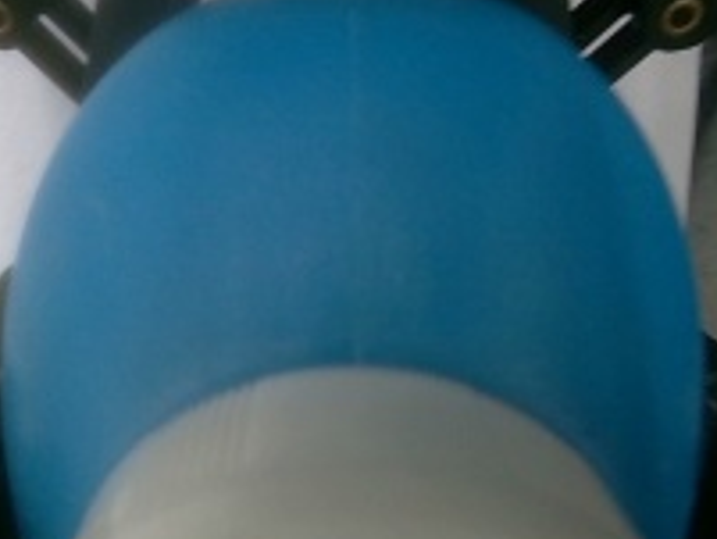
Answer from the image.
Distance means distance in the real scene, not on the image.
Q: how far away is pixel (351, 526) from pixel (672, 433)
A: 46 millimetres
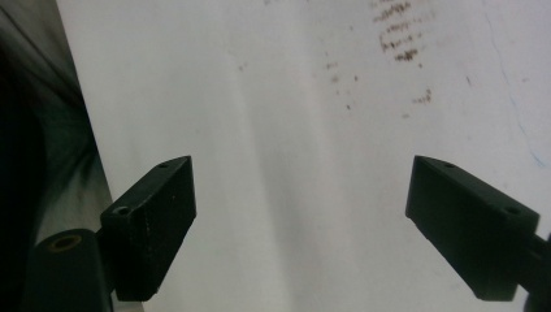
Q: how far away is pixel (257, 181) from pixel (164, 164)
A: 114 millimetres
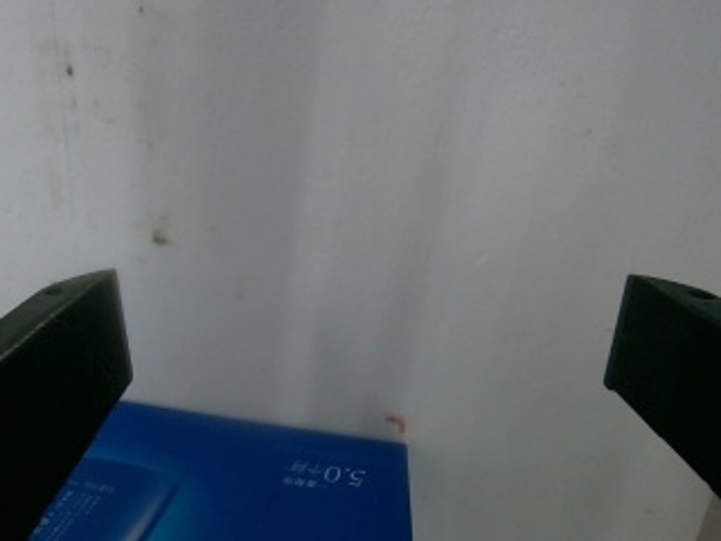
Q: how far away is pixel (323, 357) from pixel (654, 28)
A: 177 millimetres
